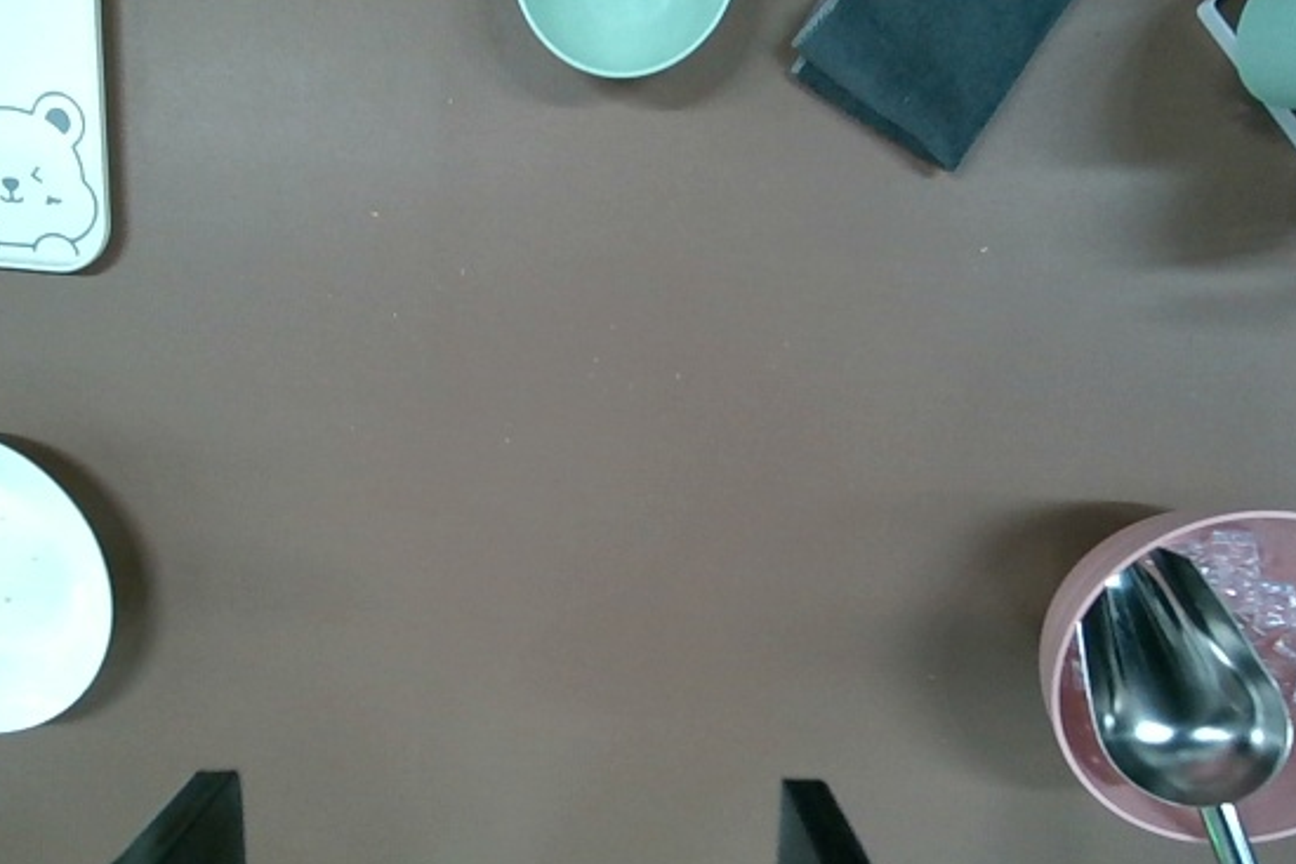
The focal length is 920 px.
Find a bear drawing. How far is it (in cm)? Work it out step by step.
Pixel: (10, 187)
Edge pixels: (7, 247), (16, 108)
Size in the image = sqrt((16 - 7)^2 + (247 - 108)^2) = 139 px
Actual size: about 8.8 cm
Distance from the camera = focal length * actual size / size in the image = 920 * 8.8 / 139 = 58.2 cm
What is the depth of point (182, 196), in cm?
58.4
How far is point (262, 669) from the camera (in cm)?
65.7
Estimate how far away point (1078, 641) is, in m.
0.532
